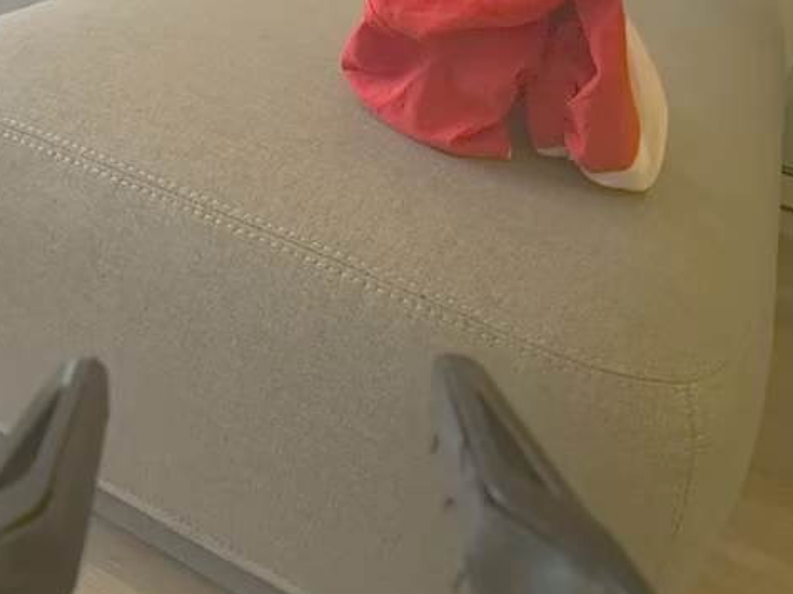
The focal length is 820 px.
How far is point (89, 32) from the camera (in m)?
0.538
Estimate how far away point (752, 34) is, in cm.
77.7
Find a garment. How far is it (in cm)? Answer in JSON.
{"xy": [493, 29], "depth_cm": 40.6}
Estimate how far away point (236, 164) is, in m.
0.444
